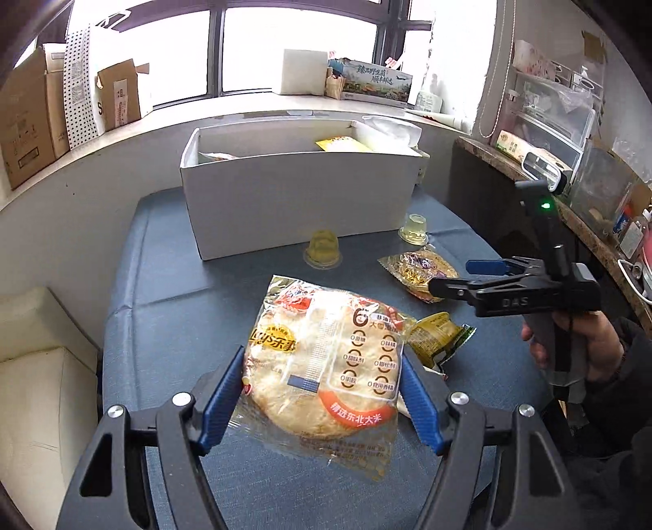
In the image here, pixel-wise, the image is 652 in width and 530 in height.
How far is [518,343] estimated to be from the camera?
23.7 centimetres

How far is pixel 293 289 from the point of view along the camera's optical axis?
0.13 meters

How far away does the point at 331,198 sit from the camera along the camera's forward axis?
0.932ft

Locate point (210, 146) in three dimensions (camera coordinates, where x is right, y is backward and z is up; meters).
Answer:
(-0.188, -0.349, 0.230)

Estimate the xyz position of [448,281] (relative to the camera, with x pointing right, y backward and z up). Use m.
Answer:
(0.113, -0.203, 0.001)

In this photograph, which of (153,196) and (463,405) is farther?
(153,196)

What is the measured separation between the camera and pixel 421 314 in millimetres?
258

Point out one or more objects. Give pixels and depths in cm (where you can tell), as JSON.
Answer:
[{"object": "cluttered counter", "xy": [590, 183]}, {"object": "clear-wrapped round rice cracker pack", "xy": [326, 367]}, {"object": "box", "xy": [301, 203], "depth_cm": 27.5}, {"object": "white seat", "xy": [36, 367]}]

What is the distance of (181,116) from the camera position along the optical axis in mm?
397

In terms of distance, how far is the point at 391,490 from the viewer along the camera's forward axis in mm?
136

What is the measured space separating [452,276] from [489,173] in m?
0.84

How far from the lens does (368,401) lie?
3.64 inches

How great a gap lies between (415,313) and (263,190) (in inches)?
8.22

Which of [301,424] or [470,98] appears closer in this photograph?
[301,424]

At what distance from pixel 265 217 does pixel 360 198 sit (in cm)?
11.8

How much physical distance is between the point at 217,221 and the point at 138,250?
14.9cm

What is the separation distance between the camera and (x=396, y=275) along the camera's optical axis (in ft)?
0.89

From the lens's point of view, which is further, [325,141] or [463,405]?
[325,141]
